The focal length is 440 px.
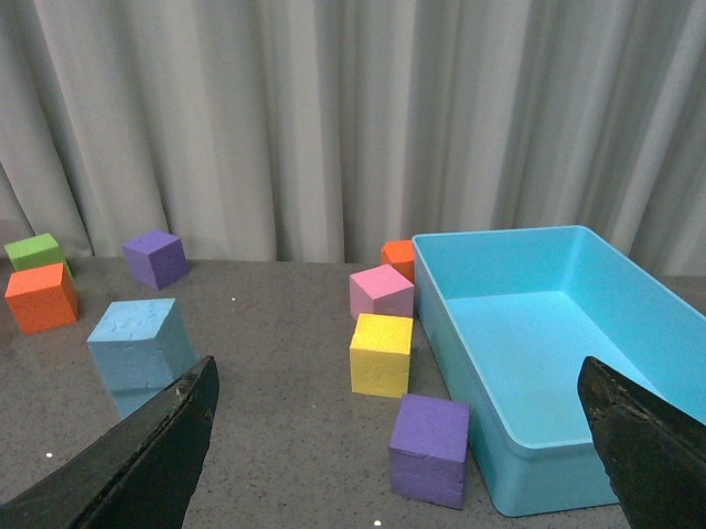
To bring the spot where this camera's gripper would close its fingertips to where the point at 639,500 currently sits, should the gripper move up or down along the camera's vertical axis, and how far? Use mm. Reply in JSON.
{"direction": "down", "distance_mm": 21}

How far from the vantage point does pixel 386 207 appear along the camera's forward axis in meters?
0.705

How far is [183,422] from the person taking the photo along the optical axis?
0.266ft

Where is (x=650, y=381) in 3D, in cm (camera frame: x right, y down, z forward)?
(32.0, 12.1, 47.0)

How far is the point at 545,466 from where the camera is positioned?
306 millimetres

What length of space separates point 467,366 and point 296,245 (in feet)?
1.417

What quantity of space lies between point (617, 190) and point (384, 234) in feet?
1.185

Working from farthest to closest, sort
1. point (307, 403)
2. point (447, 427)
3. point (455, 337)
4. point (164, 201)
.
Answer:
point (164, 201), point (307, 403), point (455, 337), point (447, 427)

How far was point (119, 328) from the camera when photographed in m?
0.381

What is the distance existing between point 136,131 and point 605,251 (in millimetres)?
651

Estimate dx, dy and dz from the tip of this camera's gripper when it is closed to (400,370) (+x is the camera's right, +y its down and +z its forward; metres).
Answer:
(0.039, 0.077, 0.333)

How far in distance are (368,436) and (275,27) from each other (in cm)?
51.5

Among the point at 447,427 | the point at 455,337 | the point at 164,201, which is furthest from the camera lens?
the point at 164,201

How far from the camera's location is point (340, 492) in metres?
0.370

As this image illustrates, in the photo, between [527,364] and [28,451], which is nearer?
[28,451]

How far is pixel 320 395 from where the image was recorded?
46.5cm

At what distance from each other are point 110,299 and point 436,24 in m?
0.591

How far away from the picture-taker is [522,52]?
547mm

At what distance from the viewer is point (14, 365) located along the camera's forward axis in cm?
51.2

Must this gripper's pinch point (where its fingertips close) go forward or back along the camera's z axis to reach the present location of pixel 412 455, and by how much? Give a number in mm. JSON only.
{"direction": "forward", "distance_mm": 235}

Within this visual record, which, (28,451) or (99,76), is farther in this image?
(99,76)

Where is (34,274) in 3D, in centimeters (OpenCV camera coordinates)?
(-41.8, 0.7, 57.0)

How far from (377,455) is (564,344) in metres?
0.278

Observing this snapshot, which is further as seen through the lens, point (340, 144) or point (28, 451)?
point (340, 144)

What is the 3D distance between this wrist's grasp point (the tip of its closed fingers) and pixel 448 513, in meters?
0.314

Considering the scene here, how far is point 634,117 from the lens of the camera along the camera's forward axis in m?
0.610

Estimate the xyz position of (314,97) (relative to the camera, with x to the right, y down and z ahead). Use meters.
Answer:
(-0.052, -0.232, 0.588)
